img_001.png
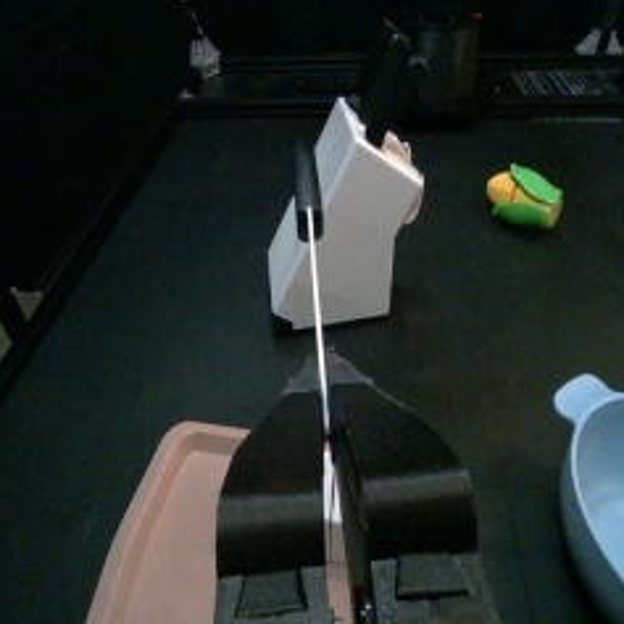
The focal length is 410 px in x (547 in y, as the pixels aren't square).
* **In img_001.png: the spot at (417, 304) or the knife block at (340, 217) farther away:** spot at (417, 304)
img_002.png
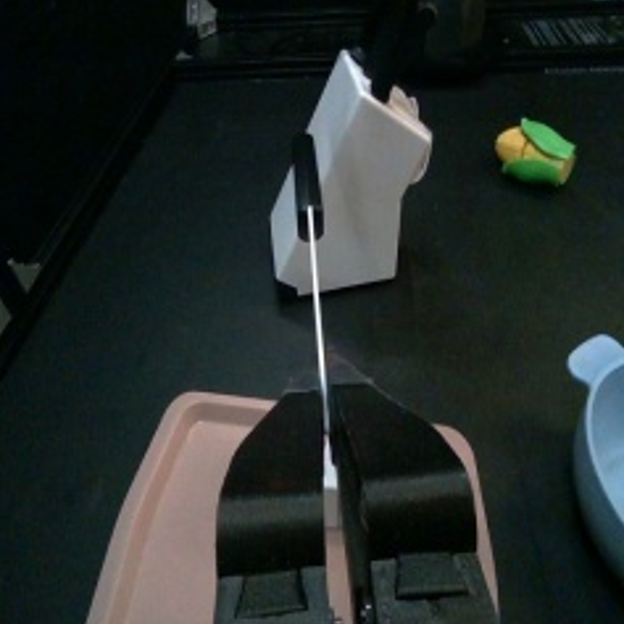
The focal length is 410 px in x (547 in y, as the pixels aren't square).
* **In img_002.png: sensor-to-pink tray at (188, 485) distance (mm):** 271
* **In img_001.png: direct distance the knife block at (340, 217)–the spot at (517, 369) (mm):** 172
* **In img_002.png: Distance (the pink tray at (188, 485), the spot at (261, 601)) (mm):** 218
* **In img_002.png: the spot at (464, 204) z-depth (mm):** 425
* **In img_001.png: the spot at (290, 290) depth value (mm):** 346
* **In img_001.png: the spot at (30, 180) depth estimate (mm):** 393
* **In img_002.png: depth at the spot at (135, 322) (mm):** 358
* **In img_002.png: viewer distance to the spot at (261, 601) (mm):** 71
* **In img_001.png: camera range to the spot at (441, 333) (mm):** 363
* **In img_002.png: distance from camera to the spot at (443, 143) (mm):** 494
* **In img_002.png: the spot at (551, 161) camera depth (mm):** 406
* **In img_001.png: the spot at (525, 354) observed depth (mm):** 345
